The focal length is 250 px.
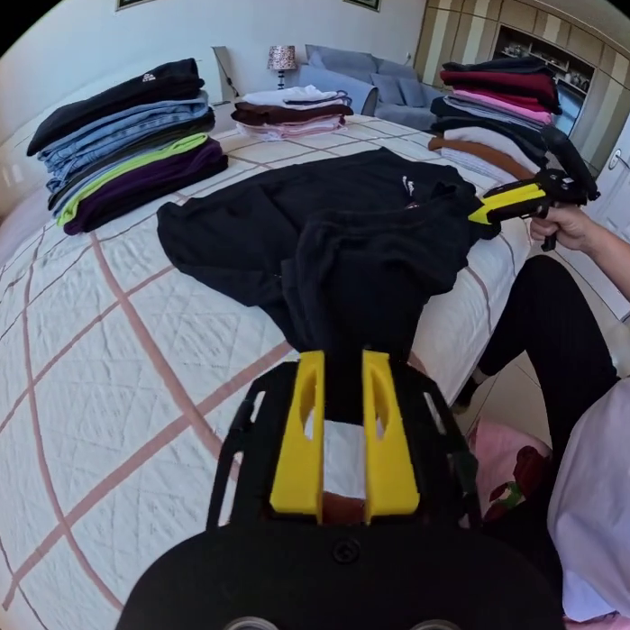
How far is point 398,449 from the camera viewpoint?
0.225 ft

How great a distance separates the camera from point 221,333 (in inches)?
10.46

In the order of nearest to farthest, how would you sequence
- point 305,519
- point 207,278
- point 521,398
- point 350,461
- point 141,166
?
point 305,519
point 350,461
point 207,278
point 141,166
point 521,398

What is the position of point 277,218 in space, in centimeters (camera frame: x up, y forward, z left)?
(14.7, 37.6, 5.8)

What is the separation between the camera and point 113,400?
214 millimetres

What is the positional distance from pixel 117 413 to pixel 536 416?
4.424ft

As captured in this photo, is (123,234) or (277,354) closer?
(277,354)

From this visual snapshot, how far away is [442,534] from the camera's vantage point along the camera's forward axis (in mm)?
38

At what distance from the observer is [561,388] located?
0.334 meters

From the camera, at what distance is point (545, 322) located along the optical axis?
40.8cm

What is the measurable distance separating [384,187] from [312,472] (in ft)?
1.798

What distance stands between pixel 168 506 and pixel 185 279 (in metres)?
0.268

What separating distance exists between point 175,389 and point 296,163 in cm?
58.8

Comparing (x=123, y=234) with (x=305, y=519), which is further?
(x=123, y=234)

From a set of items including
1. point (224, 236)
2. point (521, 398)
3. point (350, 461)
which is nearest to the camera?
point (350, 461)

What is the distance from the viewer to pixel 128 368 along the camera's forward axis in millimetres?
239

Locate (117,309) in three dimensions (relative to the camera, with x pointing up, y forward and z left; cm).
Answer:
(1.8, 29.4, 27.2)

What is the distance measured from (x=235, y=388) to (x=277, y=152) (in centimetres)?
68.1

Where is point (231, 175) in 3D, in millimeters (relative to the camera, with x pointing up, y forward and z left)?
(337, 551, 201)

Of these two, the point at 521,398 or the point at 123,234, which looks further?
the point at 521,398

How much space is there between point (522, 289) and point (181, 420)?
70.0 centimetres

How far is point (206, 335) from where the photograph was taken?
0.265 meters

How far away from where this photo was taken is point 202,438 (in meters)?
0.196
